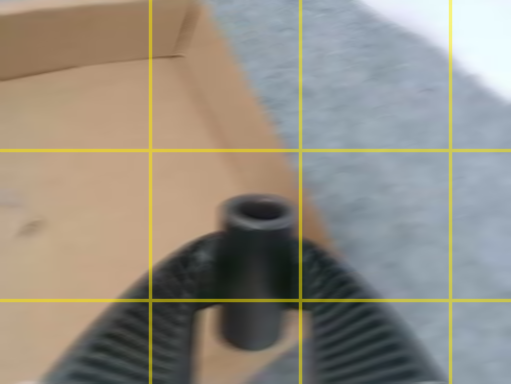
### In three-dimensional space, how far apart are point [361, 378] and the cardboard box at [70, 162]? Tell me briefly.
Close to 167mm.

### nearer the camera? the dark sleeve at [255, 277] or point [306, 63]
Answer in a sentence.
The nearer one is the dark sleeve at [255, 277].

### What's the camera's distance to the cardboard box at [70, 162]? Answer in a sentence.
I'd estimate 209mm.

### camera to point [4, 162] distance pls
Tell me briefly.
Roughly 199mm from the viewpoint.

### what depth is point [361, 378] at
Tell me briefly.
Estimated at 82mm.

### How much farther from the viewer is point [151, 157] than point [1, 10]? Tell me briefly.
Approximately 46mm.

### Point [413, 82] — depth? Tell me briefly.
Roughly 317mm.

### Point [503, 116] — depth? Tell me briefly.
About 341mm.

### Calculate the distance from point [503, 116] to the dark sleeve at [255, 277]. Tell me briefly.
Roughly 305mm.

